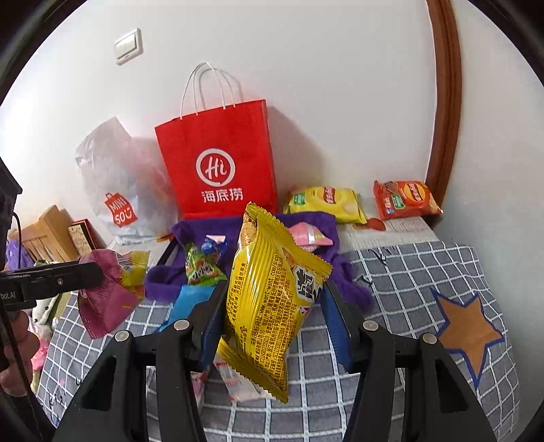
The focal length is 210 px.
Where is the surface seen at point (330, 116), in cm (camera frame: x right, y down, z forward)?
(12.7, -26.9, 42.6)

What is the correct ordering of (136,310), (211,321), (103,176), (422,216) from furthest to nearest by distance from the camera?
(422,216)
(103,176)
(136,310)
(211,321)

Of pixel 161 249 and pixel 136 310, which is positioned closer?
pixel 136 310

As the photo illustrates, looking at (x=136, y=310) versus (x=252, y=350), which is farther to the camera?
(x=136, y=310)

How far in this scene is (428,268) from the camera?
31.9 centimetres

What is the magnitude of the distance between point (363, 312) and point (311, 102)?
1.431ft

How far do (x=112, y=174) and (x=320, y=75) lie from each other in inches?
20.03

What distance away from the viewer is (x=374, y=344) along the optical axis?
62mm

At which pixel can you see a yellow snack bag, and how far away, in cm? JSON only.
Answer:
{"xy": [272, 299], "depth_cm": 8.4}

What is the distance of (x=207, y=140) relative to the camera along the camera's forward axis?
36.4 centimetres

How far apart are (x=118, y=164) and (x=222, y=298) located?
1.448ft

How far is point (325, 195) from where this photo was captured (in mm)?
490

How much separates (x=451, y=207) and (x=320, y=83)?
1.586 ft

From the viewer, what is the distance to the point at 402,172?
0.505 metres

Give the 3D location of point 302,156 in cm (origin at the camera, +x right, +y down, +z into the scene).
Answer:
(6.5, -18.6, 49.3)

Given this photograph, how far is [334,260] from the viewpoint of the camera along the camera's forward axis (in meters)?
0.322

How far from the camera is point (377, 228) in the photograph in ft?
1.456

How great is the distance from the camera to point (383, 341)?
0.207ft

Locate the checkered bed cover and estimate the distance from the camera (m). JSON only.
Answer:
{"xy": [408, 289], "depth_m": 0.294}
